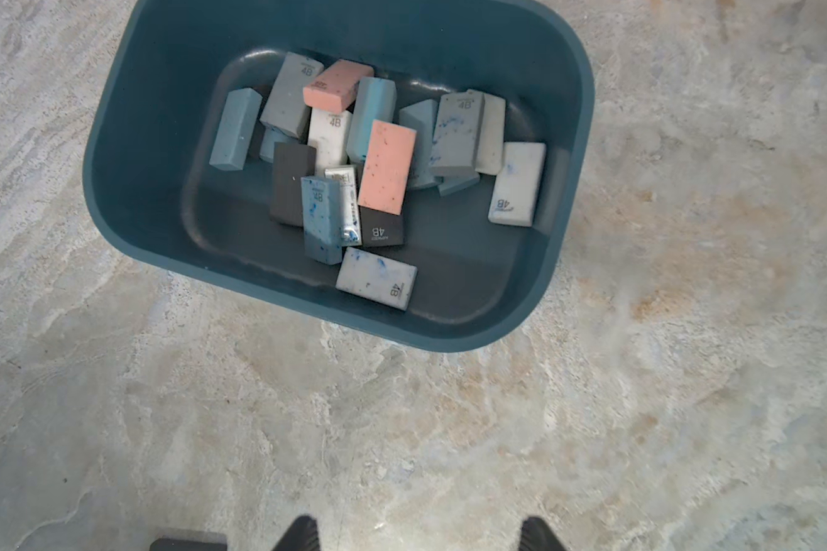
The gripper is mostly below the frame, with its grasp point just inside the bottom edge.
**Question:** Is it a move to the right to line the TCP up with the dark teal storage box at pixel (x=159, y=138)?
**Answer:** No.

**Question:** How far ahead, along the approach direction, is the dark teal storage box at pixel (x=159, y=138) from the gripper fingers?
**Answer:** 203 mm.

